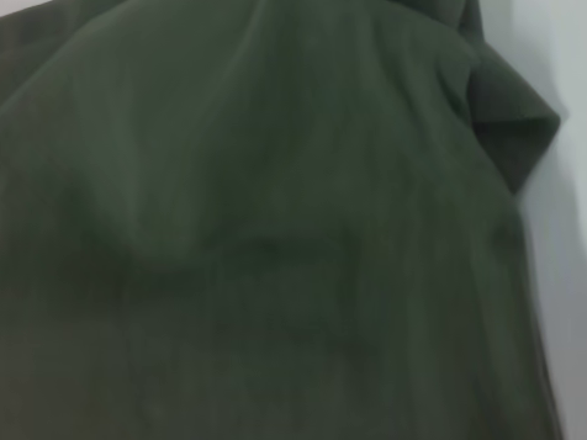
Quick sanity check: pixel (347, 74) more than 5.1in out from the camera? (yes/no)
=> yes
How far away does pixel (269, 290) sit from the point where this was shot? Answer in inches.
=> 9.3
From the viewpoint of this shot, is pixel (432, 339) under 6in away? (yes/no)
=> no
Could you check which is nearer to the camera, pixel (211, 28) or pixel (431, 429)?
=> pixel (431, 429)
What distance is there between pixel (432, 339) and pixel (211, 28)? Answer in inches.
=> 5.0
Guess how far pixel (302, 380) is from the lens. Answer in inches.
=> 8.9
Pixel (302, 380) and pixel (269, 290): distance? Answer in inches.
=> 1.2
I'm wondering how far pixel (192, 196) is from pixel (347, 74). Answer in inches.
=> 2.5
